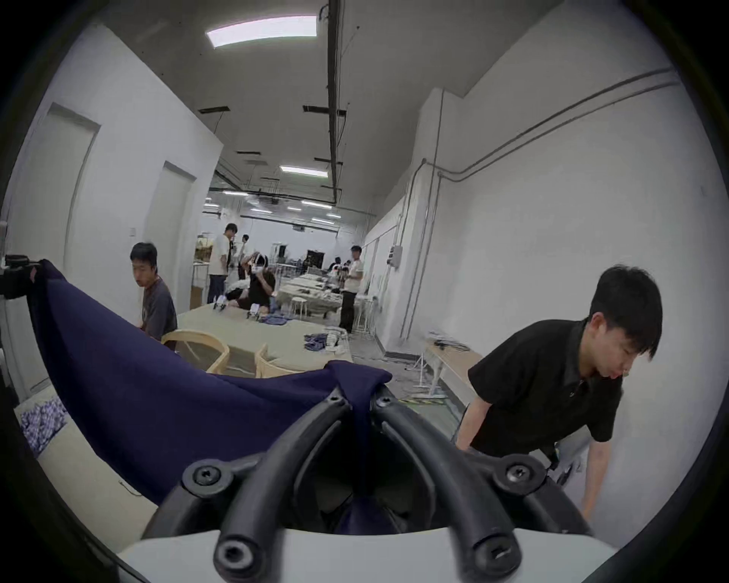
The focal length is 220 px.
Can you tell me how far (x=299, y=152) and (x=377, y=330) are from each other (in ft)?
20.805

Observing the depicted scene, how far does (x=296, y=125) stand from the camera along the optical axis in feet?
15.542

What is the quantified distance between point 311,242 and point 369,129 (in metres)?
3.849

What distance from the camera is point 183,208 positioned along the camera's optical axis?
2.312 m

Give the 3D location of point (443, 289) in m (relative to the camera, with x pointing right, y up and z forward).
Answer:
(1.274, 0.049, 3.336)

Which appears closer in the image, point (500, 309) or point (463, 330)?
point (500, 309)

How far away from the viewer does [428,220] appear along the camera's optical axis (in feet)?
10.647

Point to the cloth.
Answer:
(157, 395)

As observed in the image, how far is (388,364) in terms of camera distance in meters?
3.239

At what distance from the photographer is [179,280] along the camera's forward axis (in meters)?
2.587

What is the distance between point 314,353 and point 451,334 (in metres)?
1.901

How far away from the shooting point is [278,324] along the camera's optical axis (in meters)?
2.469

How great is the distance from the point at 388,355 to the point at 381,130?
5426mm

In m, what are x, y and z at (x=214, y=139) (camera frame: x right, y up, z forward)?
(-2.428, 2.485, 2.344)

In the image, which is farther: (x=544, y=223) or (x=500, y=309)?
(x=500, y=309)

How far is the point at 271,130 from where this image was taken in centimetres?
495.4

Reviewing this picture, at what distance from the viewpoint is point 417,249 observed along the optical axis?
10.898 feet

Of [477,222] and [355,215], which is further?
[355,215]
